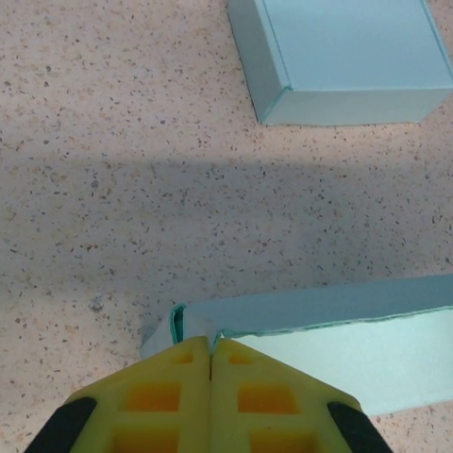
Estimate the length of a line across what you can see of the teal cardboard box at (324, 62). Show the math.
True size ≈ 15.9 cm
Endpoints: (242, 62), (451, 62)
Size in pixels = 451 − 242 = 209 px
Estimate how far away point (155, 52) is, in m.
0.259
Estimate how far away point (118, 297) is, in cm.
20.8
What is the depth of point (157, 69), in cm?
25.6
